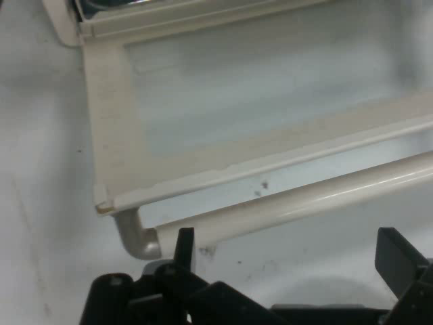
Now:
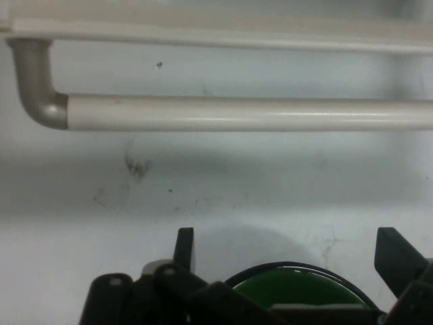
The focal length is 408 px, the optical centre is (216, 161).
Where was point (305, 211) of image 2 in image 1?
[360, 252]
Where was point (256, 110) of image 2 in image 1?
[304, 205]
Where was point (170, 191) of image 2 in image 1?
[239, 262]
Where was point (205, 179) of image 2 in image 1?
[266, 245]
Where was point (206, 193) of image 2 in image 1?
[269, 257]
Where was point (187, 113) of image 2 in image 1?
[250, 223]
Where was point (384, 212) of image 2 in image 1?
[432, 236]
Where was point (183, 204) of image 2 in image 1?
[253, 272]
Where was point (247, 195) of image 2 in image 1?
[305, 250]
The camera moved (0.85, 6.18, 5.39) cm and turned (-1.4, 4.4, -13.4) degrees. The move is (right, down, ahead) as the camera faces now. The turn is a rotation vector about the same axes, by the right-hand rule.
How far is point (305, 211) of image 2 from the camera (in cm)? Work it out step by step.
In image 1: (360, 252)
Lens distortion: small
Without the rotation = (360, 252) rotated by (1.4, -4.4, 13.4) degrees = (302, 266)
Shift in y = 266 - 211 = 55 px
Pixels from centre = 266 - 161 = 105 px
Depth = (focal length × move down - pixels from centre × move ahead) / shift = (408 × 6.18 - 105 × 5.39) / 55 = (2521.44 - 565.95) / 55 = 1955.49 / 55 = 35.6 cm
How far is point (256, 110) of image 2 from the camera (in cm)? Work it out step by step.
In image 1: (304, 205)
Lens distortion: small
Without the rotation = (304, 205) rotated by (1.4, -4.4, 13.4) degrees = (261, 210)
Shift in y = 210 - 110 = 100 px
Pixels from centre = 210 - 161 = 49 px
Depth = (focal length × move down - pixels from centre × move ahead) / shift = (408 × 6.18 - 49 × 5.39) / 100 = (2521.44 - 264.11) / 100 = 2257.33 / 100 = 22.6 cm
